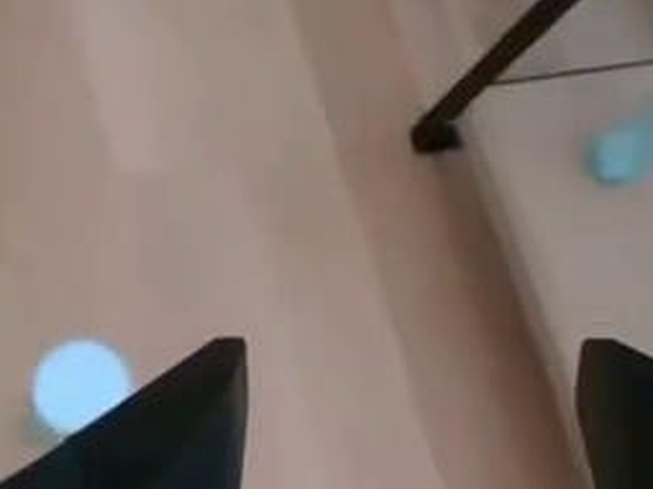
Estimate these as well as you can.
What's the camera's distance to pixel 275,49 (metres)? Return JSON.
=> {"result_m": 0.366}
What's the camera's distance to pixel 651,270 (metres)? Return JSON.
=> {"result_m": 0.347}
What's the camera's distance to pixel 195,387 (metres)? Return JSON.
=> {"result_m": 0.092}
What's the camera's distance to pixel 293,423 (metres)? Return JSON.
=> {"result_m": 0.316}
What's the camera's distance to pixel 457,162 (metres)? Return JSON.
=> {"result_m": 0.382}
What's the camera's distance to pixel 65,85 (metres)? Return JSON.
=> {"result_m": 0.325}
